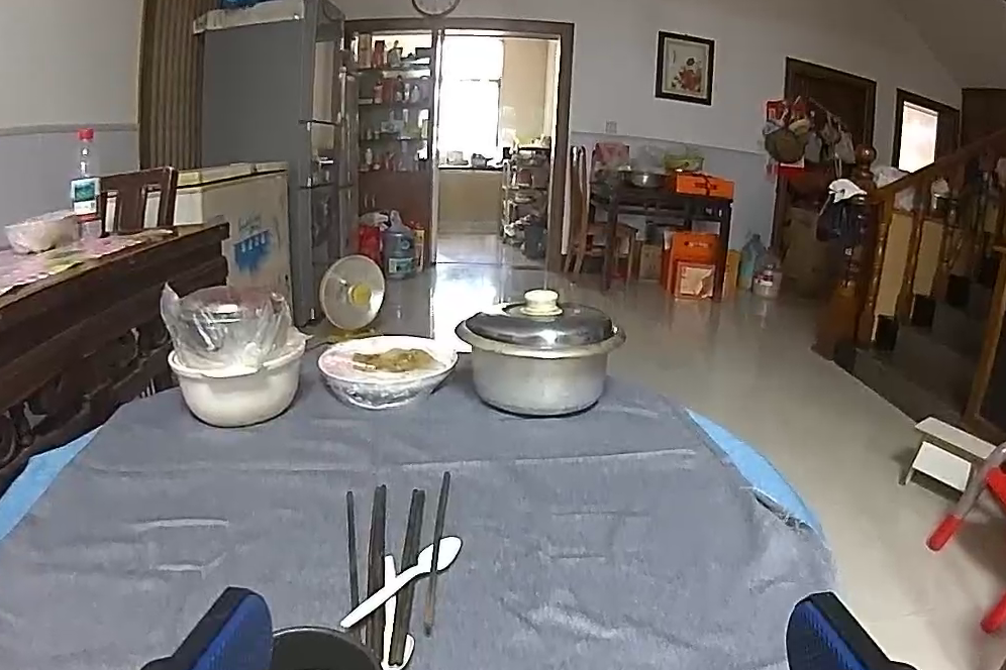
Is the aluminium pot @ (539, 358) less than 100 mm in width?
A: No
B: Yes
A
In the picture, would the plastic bag @ (224, 331) be moved right or left to get to the aluminium pot @ (539, 358)?
A: right
B: left
A
